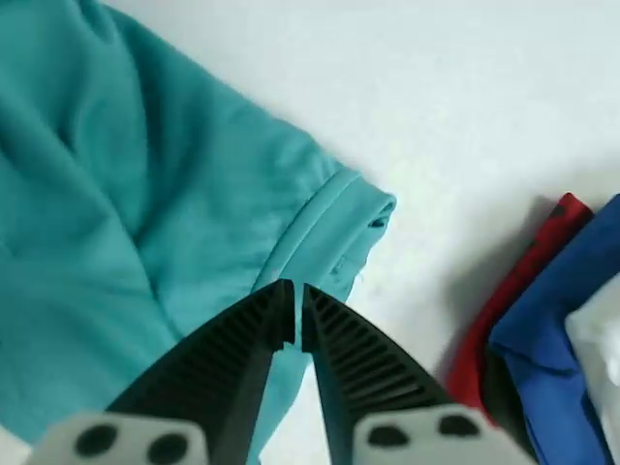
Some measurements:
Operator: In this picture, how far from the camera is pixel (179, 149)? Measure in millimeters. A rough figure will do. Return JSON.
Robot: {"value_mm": 202}
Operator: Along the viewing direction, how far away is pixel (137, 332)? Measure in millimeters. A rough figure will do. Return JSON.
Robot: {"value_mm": 198}
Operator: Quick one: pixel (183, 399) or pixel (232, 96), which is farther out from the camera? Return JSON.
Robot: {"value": "pixel (232, 96)"}
